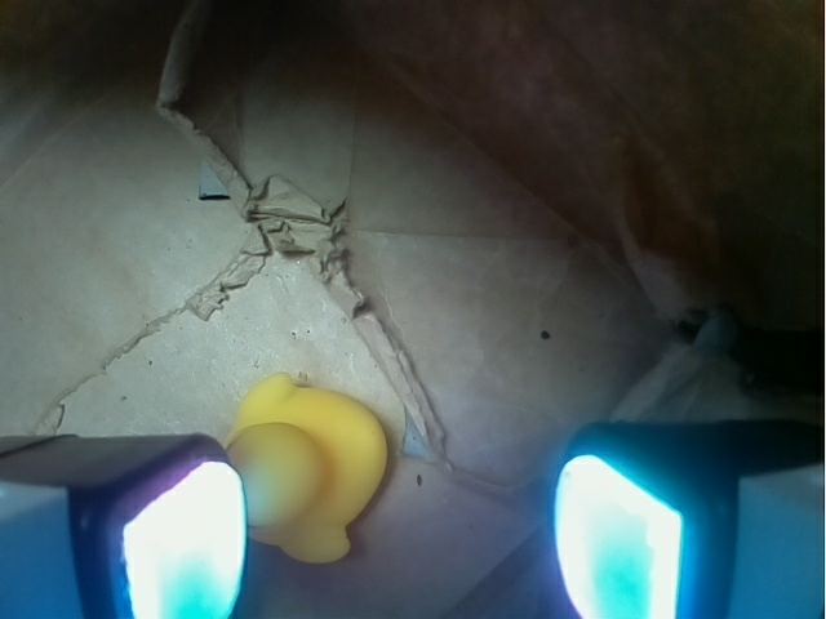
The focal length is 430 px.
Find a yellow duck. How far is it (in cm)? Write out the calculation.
Position in the image: (305, 448)
Edges: (270, 544), (331, 392)
Size in pixels = sqrt((331 - 270)^2 + (544 - 392)^2) = 164 px
Real size: about 3.1 cm
Distance from the camera = focal length * real size / size in pixels = 430 * 3.1 / 164 = 8.1 cm
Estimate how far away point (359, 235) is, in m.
0.103
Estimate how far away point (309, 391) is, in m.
0.088
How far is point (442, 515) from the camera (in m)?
0.089
